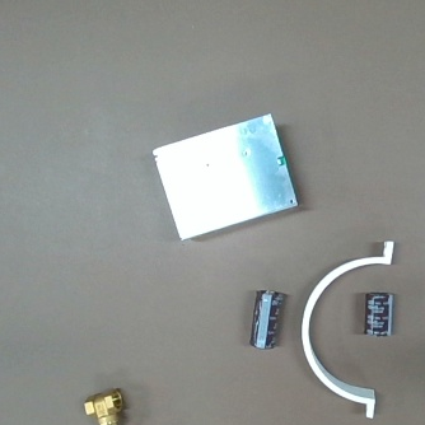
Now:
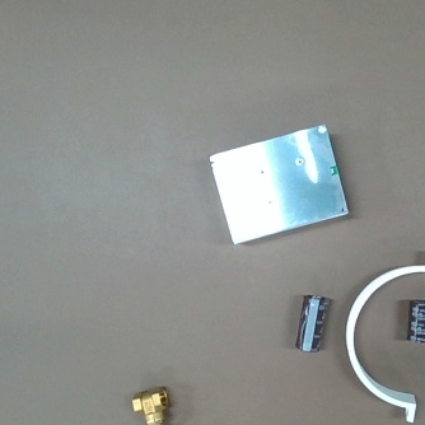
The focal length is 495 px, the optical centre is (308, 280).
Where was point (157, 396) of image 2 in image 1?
[109, 398]
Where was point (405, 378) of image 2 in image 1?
[364, 373]
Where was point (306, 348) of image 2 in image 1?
[260, 344]
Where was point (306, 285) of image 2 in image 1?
[258, 280]
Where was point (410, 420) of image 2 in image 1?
[370, 416]
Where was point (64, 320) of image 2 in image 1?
[12, 322]
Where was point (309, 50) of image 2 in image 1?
[255, 38]
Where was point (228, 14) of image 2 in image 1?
[169, 3]
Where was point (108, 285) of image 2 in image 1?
[57, 286]
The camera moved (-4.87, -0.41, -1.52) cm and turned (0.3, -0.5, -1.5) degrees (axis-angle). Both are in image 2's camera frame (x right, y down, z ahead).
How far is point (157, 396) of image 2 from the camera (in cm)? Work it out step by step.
Match in image 1: (109, 398)
Lens distortion: small
Corrected for the turn = (109, 398) rotated by (-0.3, 0.5, 1.5) degrees = (111, 395)
Shift in x = 111 − 157 = -46 px
Pixels from centre = 111 − 308 = -197 px
Depth = (focal length × move right − pixels from centre × move ahead) / shift = (495 × (-4.87) − (-197) × (-1.52)) / (-46) = (-2410.65 − 299.44) / (-46) = -2710.09 / (-46) = 58.9 cm
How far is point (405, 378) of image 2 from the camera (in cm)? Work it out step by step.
Match in image 1: (364, 373)
Lens distortion: small
Corrected for the turn = (364, 373) rotated by (-0.3, 0.5, 1.5) degrees = (366, 377)
Shift in x = 366 − 405 = -39 px
Pixels from centre = 366 − 308 = 58 px
Depth = (focal length × move right − pixels from centre × move ahead) / shift = (495 × (-4.87) − 58 × (-1.52)) / (-39) = (-2410.65 − (-88.16)) / (-39) = -2322.49 / (-39) = 59.6 cm
